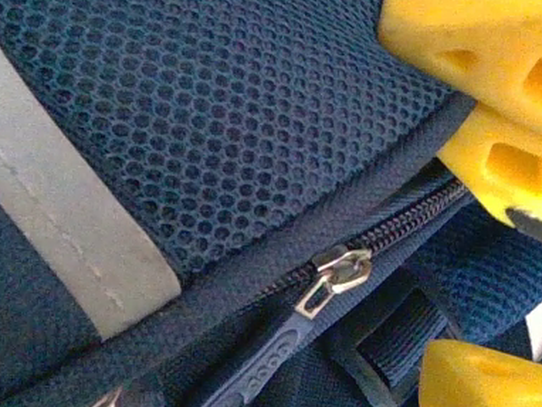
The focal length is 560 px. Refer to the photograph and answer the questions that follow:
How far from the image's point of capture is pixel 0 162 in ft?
0.229

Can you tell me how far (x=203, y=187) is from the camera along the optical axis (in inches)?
2.93

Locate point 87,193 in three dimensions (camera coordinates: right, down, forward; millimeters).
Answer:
(-24, -1, 72)

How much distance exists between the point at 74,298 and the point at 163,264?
0.012m

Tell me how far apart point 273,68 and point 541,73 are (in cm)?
3.7

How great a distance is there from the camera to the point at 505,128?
3.35 inches

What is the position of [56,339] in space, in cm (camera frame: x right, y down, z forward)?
(-2.6, 1.7, 6.9)

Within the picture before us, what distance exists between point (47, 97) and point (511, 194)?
0.241 ft

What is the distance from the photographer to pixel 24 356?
6.8 cm

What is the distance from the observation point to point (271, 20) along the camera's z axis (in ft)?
0.271

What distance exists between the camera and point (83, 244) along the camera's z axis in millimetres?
71

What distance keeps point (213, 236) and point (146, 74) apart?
0.024 metres

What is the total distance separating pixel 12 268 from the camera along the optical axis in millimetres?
70

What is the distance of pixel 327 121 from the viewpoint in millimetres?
82

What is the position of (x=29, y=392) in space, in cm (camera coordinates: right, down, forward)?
(-2.8, 2.2, 6.6)

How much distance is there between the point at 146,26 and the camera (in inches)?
3.01
